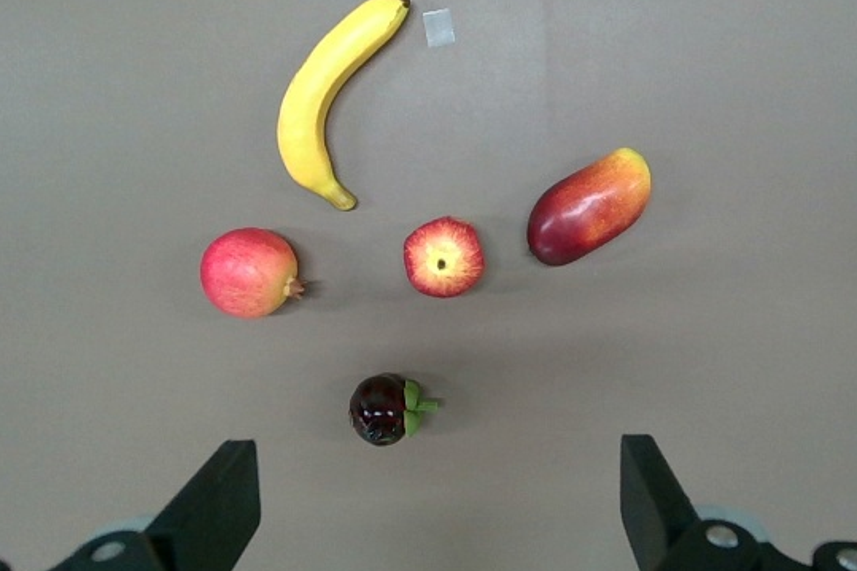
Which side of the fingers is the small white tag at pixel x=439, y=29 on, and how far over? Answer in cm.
Around 2.7cm left.

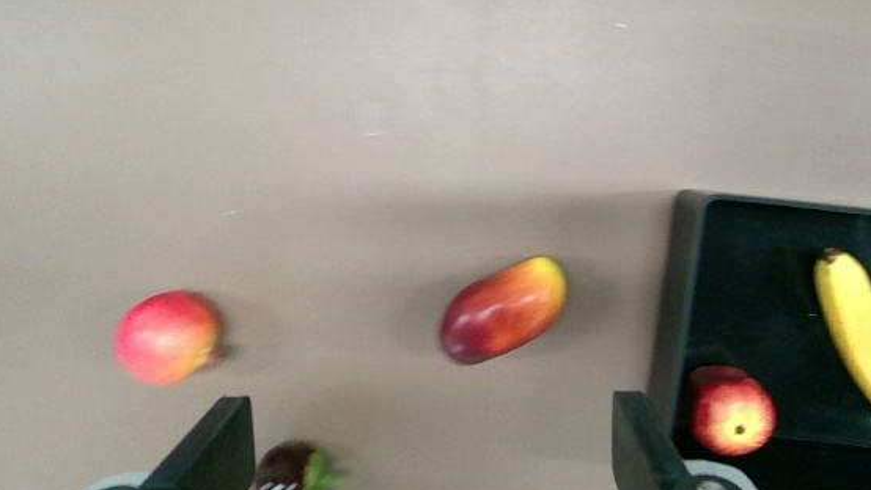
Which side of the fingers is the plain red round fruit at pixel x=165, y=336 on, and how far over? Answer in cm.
Around 25.1cm left.

